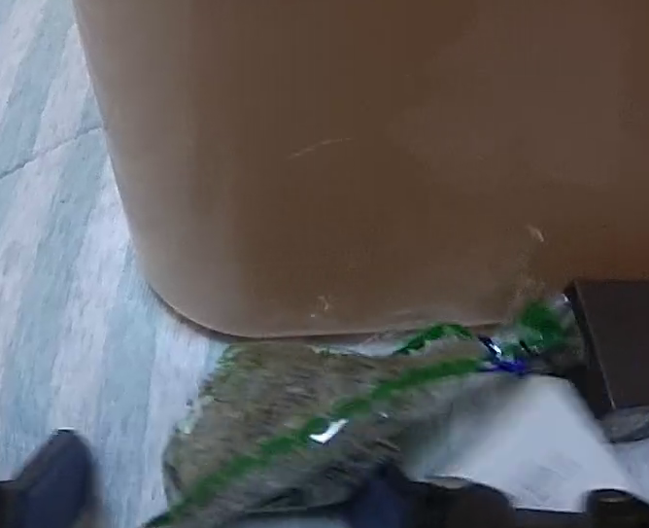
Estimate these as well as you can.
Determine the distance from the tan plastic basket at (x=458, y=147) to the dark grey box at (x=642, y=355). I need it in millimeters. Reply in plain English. Best guess: 74mm.
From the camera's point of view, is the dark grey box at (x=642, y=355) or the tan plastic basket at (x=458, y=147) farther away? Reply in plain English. The dark grey box lies farther out.
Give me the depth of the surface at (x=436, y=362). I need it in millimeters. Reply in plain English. 133mm or so.
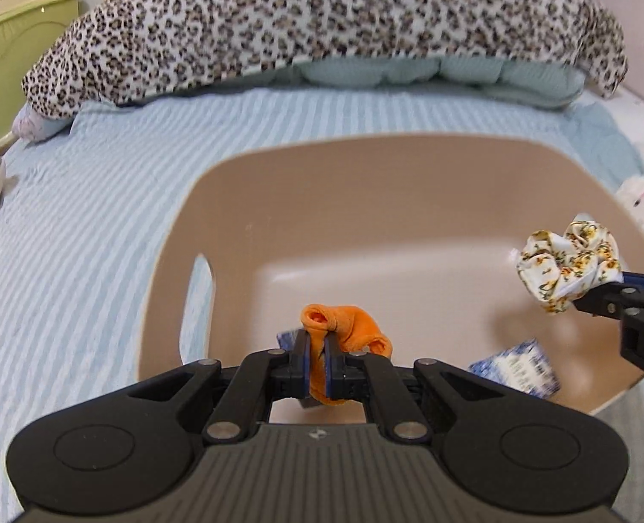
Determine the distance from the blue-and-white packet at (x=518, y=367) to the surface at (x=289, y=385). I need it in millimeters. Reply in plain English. Best guess: 169mm.
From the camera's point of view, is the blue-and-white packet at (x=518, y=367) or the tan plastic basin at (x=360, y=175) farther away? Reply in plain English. The tan plastic basin lies farther out.
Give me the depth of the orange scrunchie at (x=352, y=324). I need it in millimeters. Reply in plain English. 154mm or so.
